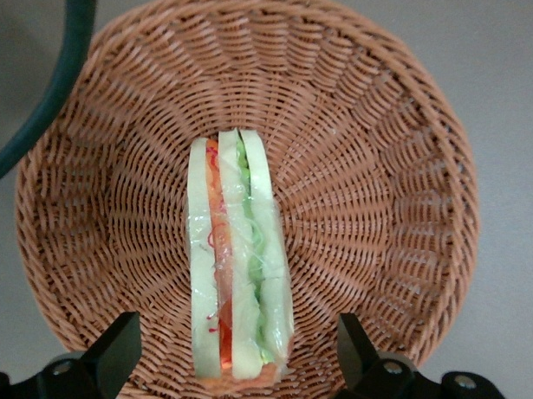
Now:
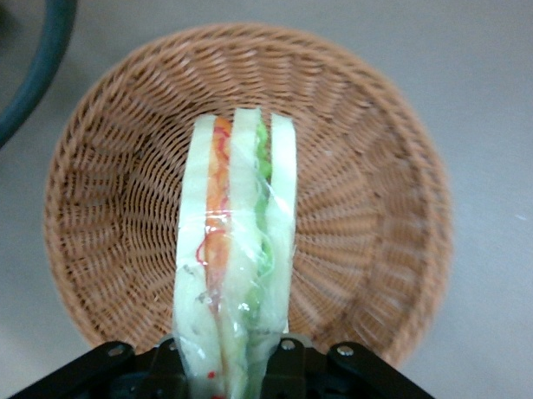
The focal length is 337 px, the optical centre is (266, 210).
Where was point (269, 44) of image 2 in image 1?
[265, 6]
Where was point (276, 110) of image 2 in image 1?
[273, 86]
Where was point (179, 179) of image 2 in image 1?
[170, 170]
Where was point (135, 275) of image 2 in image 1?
[126, 281]
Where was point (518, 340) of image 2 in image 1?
out of view
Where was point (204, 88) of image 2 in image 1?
[193, 66]
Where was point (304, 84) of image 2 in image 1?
[305, 53]
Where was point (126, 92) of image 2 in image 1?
[103, 71]
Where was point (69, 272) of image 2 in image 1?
[51, 281]
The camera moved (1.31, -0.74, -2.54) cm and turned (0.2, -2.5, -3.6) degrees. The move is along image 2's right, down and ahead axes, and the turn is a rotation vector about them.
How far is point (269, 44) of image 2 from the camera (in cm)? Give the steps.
Same point in image 1: (265, 6)
Lens distortion: small
With the camera's turn undone = (265, 6) rotated by (-0.2, 2.5, 3.6) degrees = (292, 8)
Shift in y = 8 - 44 = -36 px
Pixels from centre = 8 - 210 = -202 px
Depth = (focal length * move down - pixels from centre * move ahead) / shift = (337 * (-0.74) - (-202) * (-2.54)) / (-36) = (-249.38 - 513.08) / (-36) = -762.46 / (-36) = 21.2 cm
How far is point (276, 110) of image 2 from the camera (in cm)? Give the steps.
Same point in image 1: (273, 86)
Lens distortion: small
With the camera's turn undone = (273, 86) rotated by (-0.2, 2.5, 3.6) degrees = (295, 88)
Shift in y = 88 - 110 = -22 px
Pixels from centre = 88 - 210 = -122 px
Depth = (focal length * move down - pixels from centre * move ahead) / shift = (337 * (-0.74) - (-122) * (-2.54)) / (-22) = (-249.38 - 309.88) / (-22) = -559.26 / (-22) = 25.4 cm
